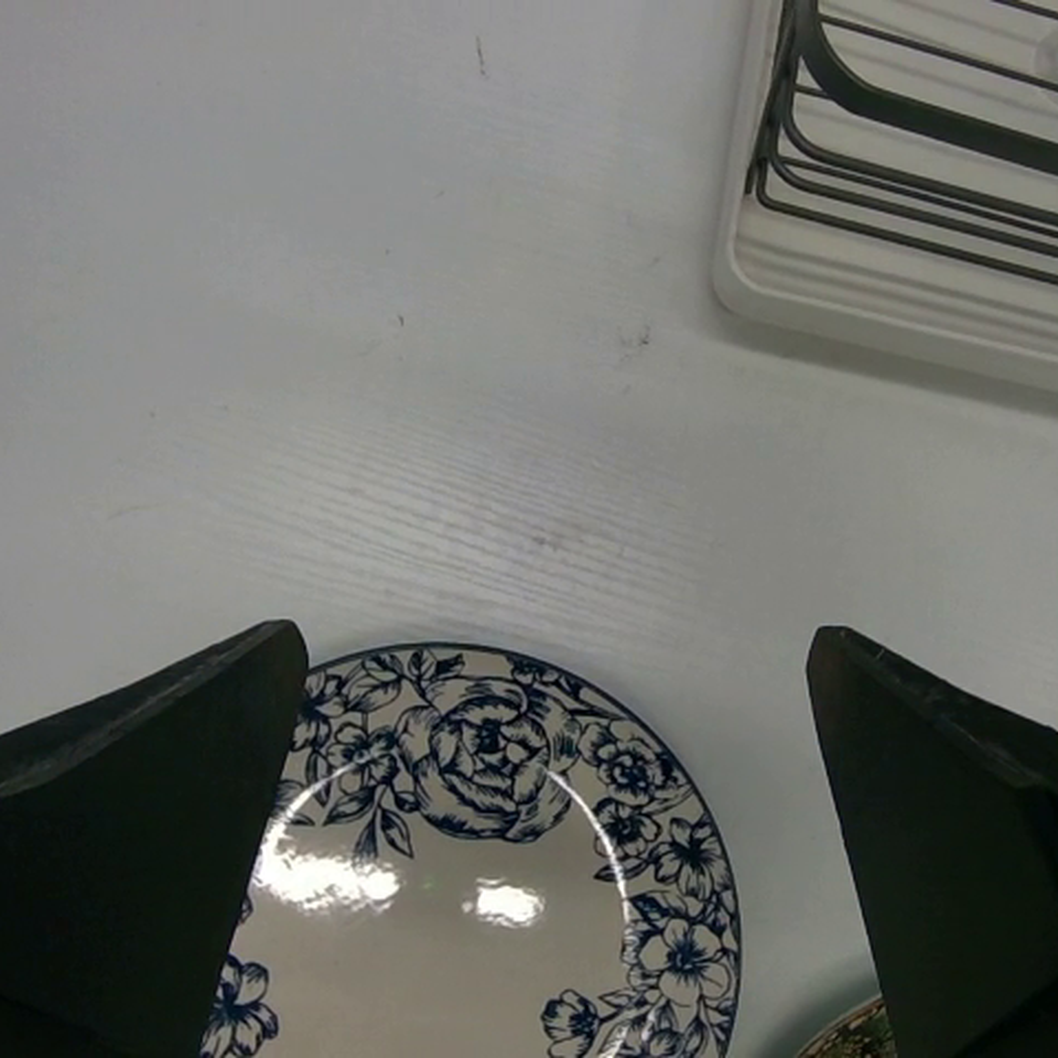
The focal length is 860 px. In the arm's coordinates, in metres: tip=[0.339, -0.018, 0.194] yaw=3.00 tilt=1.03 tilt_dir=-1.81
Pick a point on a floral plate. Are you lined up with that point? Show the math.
Floral plate: at (492, 869)
Where the gripper would land if it went straight down: (503, 651)
Offset right in the image: about -0.001 m
Offset up in the image: about -0.078 m
Image right, in the arm's axes = (cos(yaw), sin(yaw)) = (cos(3.00), sin(3.00)) = (-0.990, 0.141)
Image up, in the arm's axes = (-sin(yaw), cos(yaw)) = (-0.141, -0.990)
Move = offset right * image right + offset up * image up = -0.001 * (-0.990, 0.141) + (-0.078) * (-0.141, -0.990) = (0.012, 0.077) m
New position = tip + move = (0.339, -0.018) + (0.012, 0.077) = (0.351, 0.059) m
Length of the move = sqrt(0.012^2 + 0.077^2) = 0.078 m
Lined up (within 0.02 m)? 0.078 >= 0.02, so no
